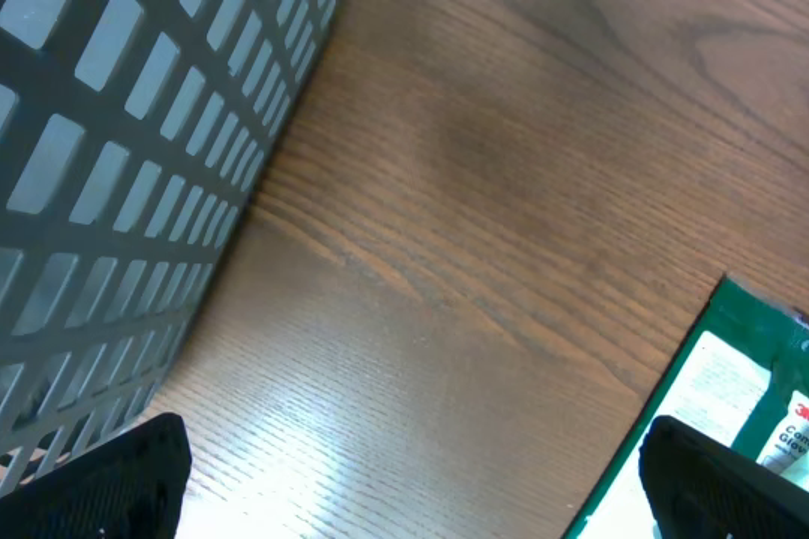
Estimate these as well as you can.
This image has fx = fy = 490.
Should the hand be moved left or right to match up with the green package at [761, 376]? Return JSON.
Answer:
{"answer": "right"}
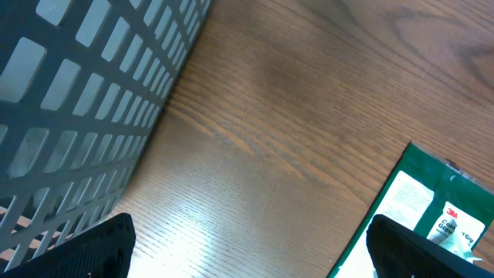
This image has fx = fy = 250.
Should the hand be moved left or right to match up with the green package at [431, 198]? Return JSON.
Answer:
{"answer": "right"}
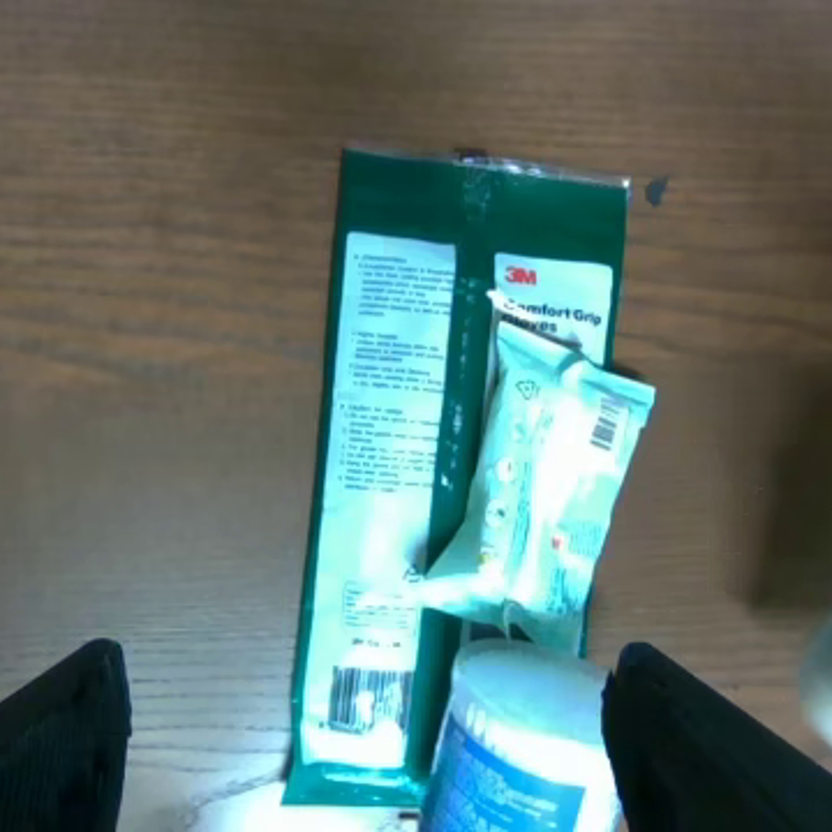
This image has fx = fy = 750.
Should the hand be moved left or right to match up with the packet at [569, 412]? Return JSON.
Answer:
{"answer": "right"}
